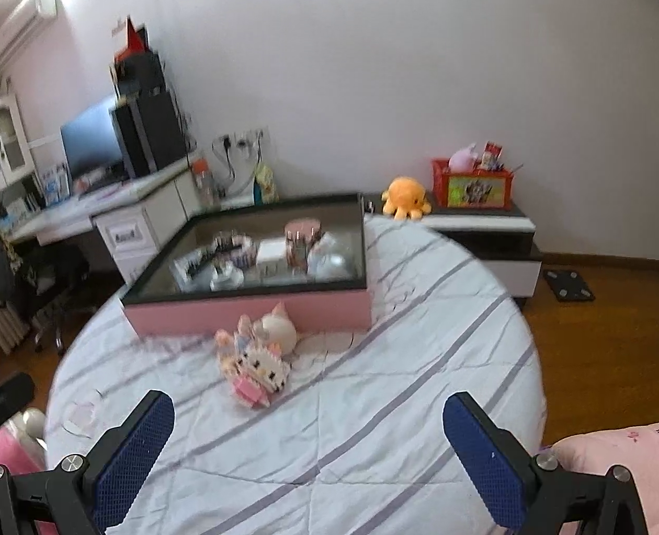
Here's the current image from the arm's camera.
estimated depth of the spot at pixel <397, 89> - 123.4 centimeters.
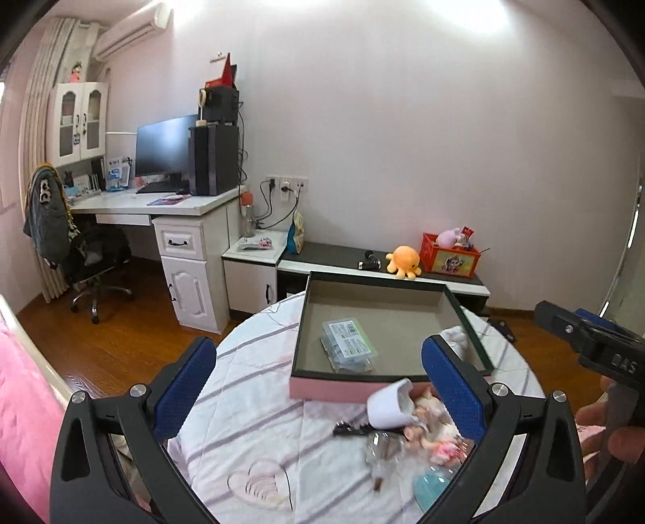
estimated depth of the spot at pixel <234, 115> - 113.6 centimeters.
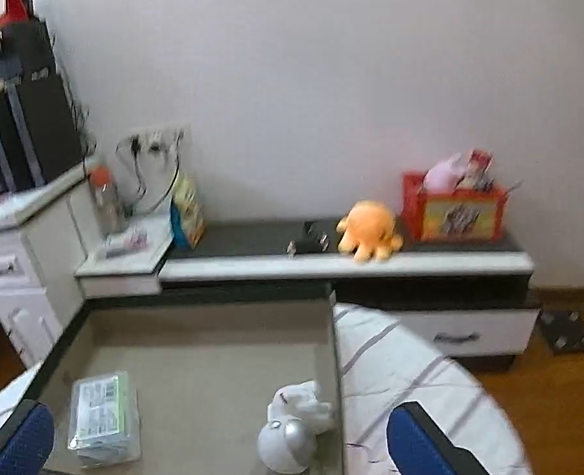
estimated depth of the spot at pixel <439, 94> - 125.6 centimeters.
